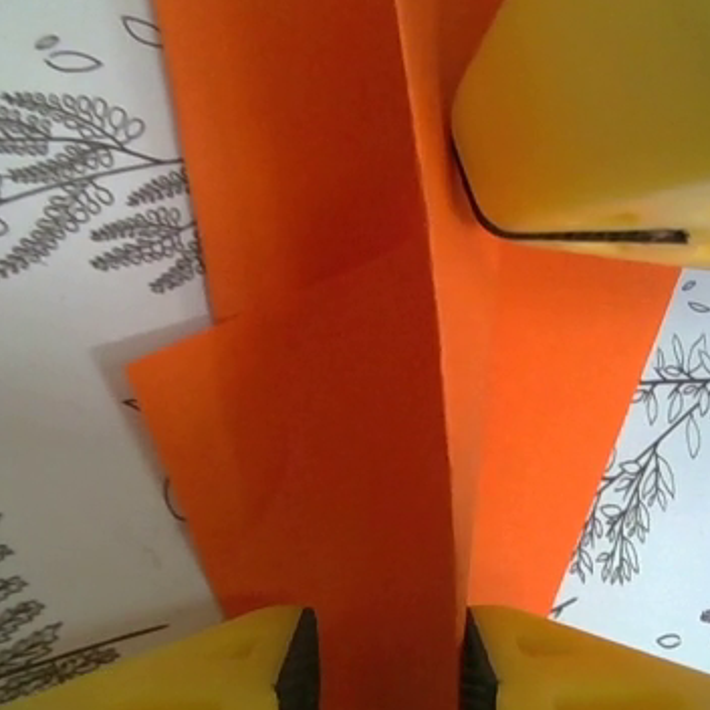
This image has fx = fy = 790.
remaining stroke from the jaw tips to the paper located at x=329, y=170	2.8 cm
